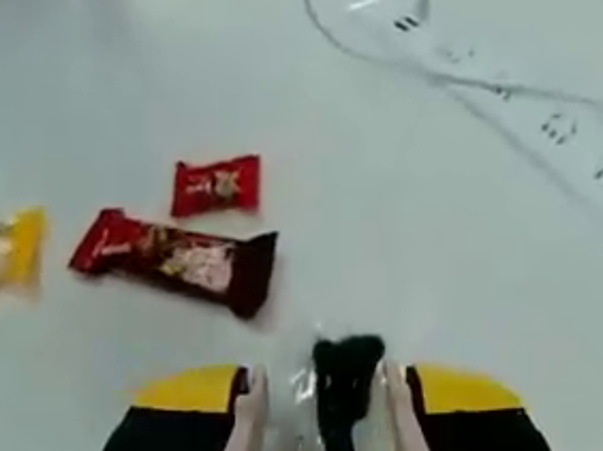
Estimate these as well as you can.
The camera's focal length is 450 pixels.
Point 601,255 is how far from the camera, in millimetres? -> 184 millimeters
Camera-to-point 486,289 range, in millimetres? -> 183 millimeters
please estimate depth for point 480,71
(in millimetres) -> 255 millimeters
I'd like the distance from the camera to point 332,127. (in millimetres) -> 237 millimeters
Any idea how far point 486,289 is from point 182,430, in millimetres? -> 146 millimeters
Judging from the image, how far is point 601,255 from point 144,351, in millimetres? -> 212 millimeters
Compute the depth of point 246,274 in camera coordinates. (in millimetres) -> 182 millimeters
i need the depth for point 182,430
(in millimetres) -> 78 millimeters
